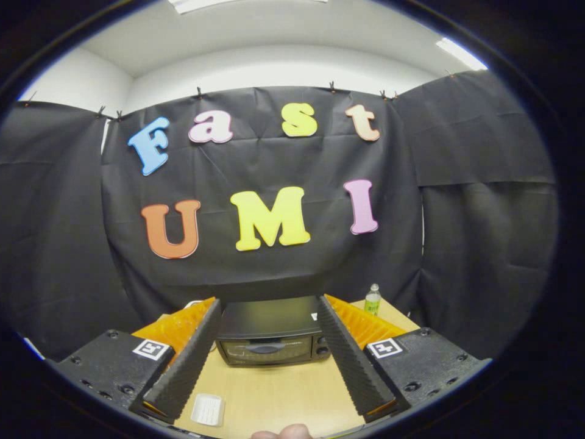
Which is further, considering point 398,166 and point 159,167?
point 398,166

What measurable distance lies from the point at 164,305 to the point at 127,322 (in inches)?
12.72

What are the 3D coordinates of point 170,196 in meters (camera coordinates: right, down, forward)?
(-0.588, -0.132, 0.820)

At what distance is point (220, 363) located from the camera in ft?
1.524

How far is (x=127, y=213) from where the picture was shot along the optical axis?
2.454ft

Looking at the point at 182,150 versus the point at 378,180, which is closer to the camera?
the point at 182,150

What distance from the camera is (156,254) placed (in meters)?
0.787

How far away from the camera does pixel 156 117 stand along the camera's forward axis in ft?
2.554

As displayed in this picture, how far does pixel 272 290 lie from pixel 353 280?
44.1 cm

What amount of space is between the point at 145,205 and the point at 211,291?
603mm

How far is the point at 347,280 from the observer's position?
98.7cm

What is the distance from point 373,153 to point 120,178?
143.2 centimetres

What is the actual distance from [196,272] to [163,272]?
184mm

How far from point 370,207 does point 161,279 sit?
3.870ft

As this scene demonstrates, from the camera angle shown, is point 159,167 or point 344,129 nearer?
point 159,167

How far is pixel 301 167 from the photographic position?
3.135ft

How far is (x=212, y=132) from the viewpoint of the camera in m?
0.856

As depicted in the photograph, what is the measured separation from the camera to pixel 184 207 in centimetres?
83.5

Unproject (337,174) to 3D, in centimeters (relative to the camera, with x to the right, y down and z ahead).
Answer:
(24.0, -26.9, 97.9)

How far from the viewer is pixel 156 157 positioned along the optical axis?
2.610 feet

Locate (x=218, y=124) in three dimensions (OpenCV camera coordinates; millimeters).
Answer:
(-371, -575, 860)
